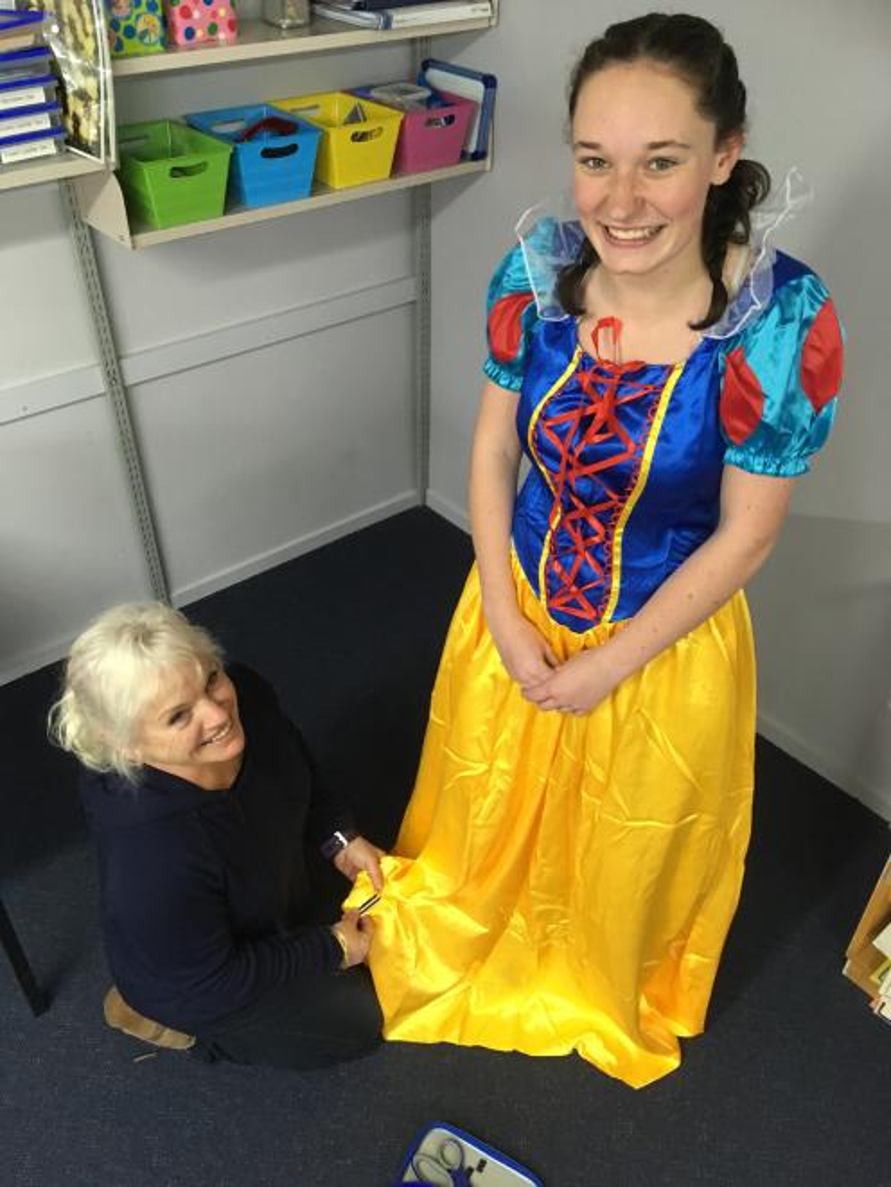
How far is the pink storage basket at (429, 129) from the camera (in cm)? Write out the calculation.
Opposite edges: (432, 92), (432, 171)
True size ≈ 18.2 cm
Size in pixels = 171 - 92 = 79 px
Focal length ≈ 980 px
Distance = focal length * true size / size in pixels = 980 * 18.2 / 79 = 225.8 cm
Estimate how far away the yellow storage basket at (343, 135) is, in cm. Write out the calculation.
Opposite edges: (278, 109), (396, 109)
True size ≈ 26.1 cm
Size in pixels = 396 - 278 = 118 px
Distance = focal length * true size / size in pixels = 980 * 26.1 / 118 = 216.8 cm
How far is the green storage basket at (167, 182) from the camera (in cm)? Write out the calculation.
Opposite edges: (118, 175), (229, 175)
True size ≈ 22.1 cm
Size in pixels = 229 - 118 = 111 px
Distance = focal length * true size / size in pixels = 980 * 22.1 / 111 = 195.1 cm
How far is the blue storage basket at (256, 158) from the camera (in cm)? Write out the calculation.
Opposite edges: (190, 127), (317, 128)
True size ≈ 26.5 cm
Size in pixels = sqrt((317 - 190)^2 + (128 - 127)^2) = 127 px
Distance = focal length * true size / size in pixels = 980 * 26.5 / 127 = 204.5 cm
